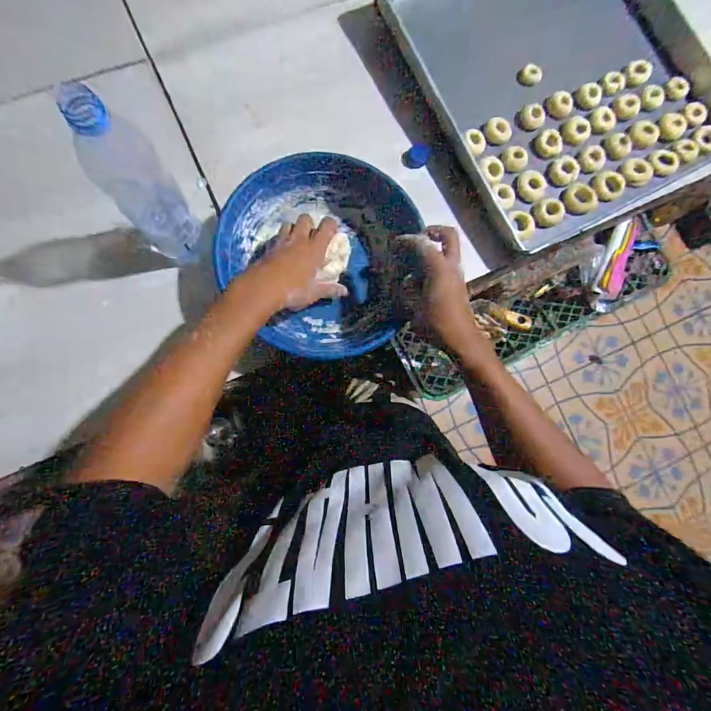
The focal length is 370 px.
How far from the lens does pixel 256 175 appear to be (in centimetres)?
46.9

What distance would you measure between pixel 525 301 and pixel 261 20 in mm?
694

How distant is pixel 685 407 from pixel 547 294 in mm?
1351

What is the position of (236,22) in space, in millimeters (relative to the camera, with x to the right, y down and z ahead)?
(-198, -556, 623)

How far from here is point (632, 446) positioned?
1.57m

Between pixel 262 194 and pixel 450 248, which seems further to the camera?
pixel 262 194

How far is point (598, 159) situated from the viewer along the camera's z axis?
0.59 m

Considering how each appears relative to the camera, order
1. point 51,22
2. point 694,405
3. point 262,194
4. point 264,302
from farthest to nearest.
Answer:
point 694,405 → point 51,22 → point 262,194 → point 264,302

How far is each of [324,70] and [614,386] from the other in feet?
5.32

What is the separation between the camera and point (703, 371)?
1.59m

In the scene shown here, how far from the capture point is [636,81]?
24.51 inches

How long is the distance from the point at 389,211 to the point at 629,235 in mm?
552

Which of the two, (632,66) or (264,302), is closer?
(264,302)

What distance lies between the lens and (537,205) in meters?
0.57

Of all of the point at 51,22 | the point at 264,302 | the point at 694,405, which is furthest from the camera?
the point at 694,405

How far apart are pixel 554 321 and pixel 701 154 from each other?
34.6 centimetres

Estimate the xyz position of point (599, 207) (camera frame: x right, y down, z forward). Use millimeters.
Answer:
(388, -235, 593)

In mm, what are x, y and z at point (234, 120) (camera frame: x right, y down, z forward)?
(-217, -422, 668)

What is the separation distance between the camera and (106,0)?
60.9 centimetres

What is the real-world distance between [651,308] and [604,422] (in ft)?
1.75

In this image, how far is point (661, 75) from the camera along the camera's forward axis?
65.7cm

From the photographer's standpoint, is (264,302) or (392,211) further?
(392,211)

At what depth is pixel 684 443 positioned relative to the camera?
5.156 feet
